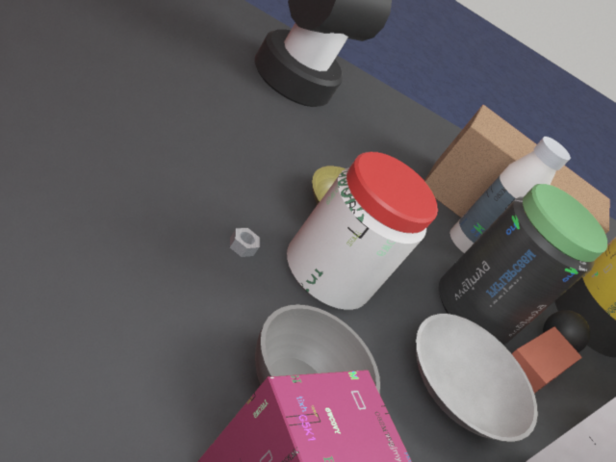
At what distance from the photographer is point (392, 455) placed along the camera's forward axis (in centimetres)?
32.6

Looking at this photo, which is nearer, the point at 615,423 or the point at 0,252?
the point at 615,423

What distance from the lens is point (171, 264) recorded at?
1.550 ft

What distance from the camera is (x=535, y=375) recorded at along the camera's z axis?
55.3 centimetres

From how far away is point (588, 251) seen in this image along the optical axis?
20.58 inches

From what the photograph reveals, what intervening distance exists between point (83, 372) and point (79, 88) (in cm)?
26.5

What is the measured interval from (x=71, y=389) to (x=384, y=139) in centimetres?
48.6

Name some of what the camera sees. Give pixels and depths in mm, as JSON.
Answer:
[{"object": "jar", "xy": [523, 262], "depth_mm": 537}, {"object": "ball", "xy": [570, 327], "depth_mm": 616}]

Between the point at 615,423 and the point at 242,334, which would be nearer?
the point at 615,423

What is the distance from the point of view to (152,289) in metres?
0.448

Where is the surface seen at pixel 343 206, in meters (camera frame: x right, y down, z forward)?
(0.024, -0.017, 0.479)

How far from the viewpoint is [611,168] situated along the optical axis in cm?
389.0

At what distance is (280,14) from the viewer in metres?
3.032

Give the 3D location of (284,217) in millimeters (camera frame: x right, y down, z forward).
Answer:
(-19, -11, 575)

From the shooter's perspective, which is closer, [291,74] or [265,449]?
[265,449]

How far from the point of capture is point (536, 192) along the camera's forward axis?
542 millimetres

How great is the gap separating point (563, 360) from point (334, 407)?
0.326 metres

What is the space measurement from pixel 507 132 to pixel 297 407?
1.618ft
